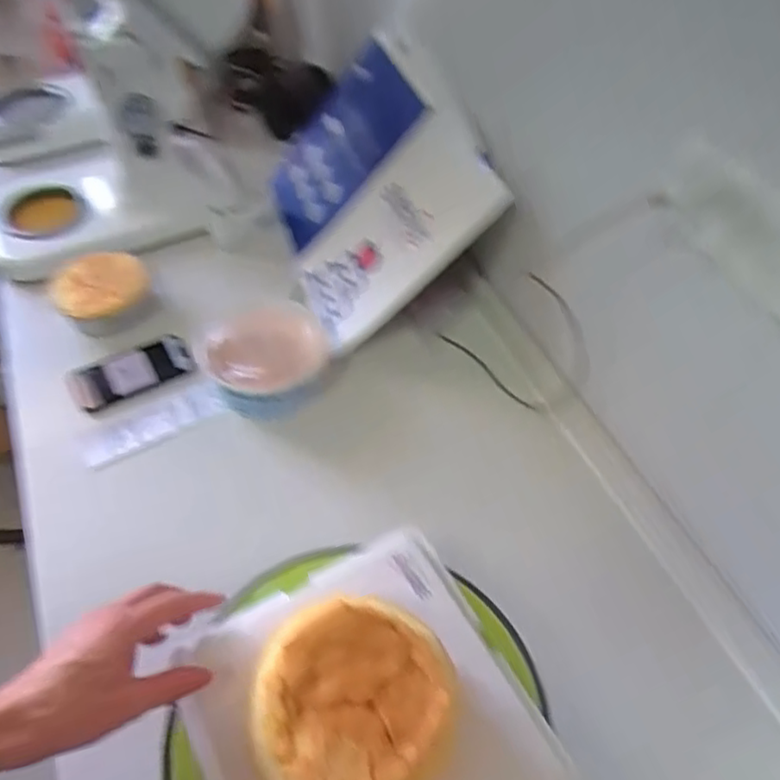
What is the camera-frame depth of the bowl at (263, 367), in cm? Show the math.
Opposite edges: (219, 393), (321, 326)
Real size across the view ≈ 15.9 cm
Size in pixels = √((321 − 219)² + (393 − 326)²) = 122 px
Focal length ≈ 650 px
Distance = focal length × real size / size in pixels = 650 × 15.9 / 122 = 84.7 cm
